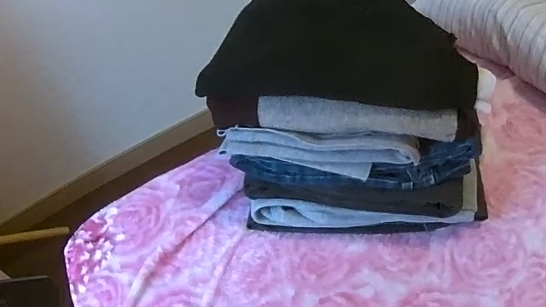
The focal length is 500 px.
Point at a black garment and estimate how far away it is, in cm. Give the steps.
Pixel: (442, 199)
Opposite edges: (246, 195), (462, 197)
Span in the image = √((462 - 246)² + (197 - 195)²) = 216 px
True span ≈ 24.9 cm
Distance from the camera = focal length × true span / span in the image = 500 × 24.9 / 216 = 57.6 cm
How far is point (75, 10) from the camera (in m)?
1.30
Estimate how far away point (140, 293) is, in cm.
59.4
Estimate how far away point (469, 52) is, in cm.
83.5
